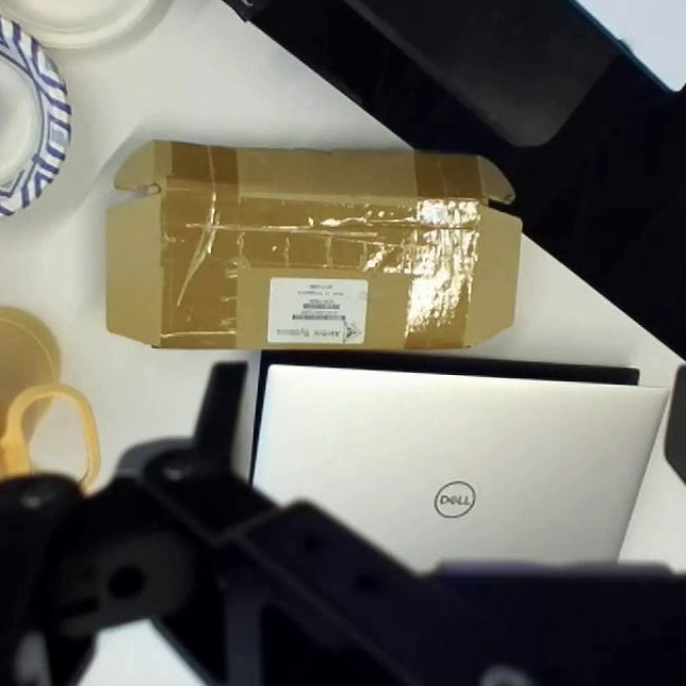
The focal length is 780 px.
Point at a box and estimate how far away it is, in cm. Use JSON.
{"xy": [283, 247], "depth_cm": 53.6}
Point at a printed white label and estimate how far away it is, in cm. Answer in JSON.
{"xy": [316, 306], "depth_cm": 55.6}
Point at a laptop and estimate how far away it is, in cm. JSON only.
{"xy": [472, 466], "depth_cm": 64.9}
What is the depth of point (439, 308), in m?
0.590
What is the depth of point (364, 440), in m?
0.622
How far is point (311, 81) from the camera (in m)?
0.602
